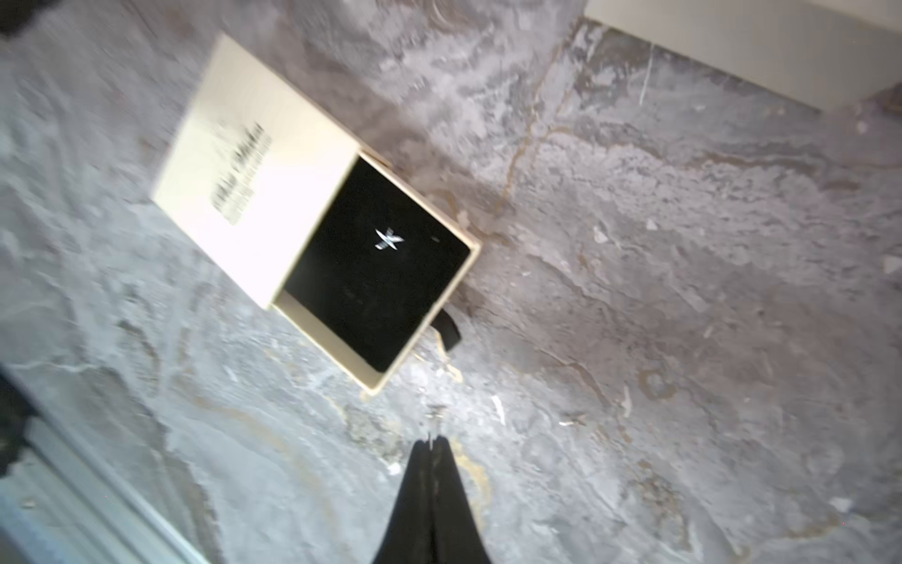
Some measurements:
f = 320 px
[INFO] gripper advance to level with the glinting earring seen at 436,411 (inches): 2.1
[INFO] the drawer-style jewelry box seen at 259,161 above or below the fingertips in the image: above
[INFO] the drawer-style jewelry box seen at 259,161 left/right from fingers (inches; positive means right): -2.9
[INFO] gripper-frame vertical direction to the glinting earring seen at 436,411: down
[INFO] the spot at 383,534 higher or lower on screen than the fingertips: lower
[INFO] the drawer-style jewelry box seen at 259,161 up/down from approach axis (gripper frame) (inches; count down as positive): -2.7
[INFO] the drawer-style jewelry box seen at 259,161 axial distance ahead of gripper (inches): 3.0
